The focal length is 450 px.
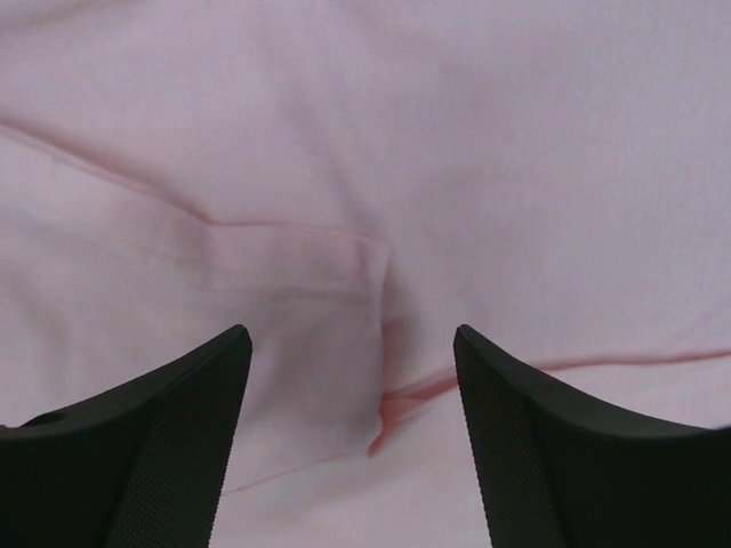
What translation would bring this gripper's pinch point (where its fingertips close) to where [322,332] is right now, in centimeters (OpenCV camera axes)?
(-1.2, 0.2, 2.6)

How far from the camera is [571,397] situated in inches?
3.35

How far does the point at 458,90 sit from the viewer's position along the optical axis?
0.540ft

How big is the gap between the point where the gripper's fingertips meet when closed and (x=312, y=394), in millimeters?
44

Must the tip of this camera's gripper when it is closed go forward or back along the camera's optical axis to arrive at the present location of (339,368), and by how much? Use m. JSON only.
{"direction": "forward", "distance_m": 0.030}

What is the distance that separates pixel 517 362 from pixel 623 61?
135 millimetres

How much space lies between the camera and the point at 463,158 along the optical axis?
0.169m

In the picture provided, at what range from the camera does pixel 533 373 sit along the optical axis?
3.89 inches

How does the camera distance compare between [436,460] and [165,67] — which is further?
[436,460]

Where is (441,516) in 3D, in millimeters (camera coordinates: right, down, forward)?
(32, 105, 197)

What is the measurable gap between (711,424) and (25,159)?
0.987ft

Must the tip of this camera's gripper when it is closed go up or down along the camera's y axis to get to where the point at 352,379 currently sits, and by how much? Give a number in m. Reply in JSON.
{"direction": "down", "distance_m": 0.022}

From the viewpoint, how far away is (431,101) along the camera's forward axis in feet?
0.539

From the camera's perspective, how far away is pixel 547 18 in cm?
16.3

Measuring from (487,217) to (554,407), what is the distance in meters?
0.107

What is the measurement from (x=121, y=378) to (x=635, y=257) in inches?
8.34

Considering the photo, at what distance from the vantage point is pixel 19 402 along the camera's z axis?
16.8 cm

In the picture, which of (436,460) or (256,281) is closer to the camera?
(256,281)

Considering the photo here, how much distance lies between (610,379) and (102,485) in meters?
0.193

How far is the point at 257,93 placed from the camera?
157 millimetres

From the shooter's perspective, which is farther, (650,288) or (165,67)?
(650,288)

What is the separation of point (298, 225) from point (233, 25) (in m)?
0.072

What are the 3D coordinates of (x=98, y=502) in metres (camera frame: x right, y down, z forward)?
(-0.041, 0.034, 0.068)

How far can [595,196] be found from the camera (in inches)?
6.99

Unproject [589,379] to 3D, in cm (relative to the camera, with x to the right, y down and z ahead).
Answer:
(9.6, 4.3, 19.2)
